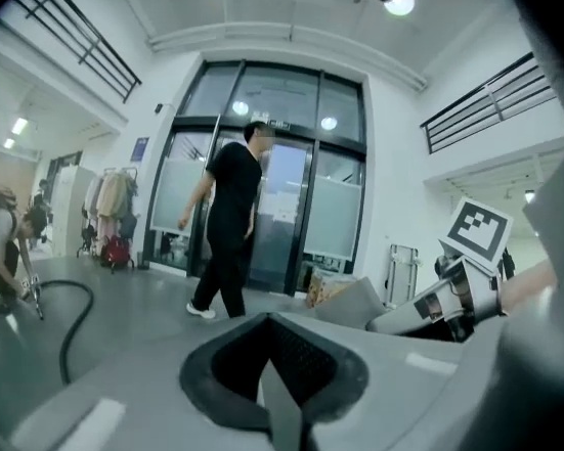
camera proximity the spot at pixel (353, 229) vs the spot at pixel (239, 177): the spot at pixel (239, 177)
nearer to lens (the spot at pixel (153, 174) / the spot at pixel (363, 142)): the spot at pixel (153, 174)
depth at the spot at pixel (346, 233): 240 cm
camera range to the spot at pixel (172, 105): 197 cm
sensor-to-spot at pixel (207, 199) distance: 222 cm
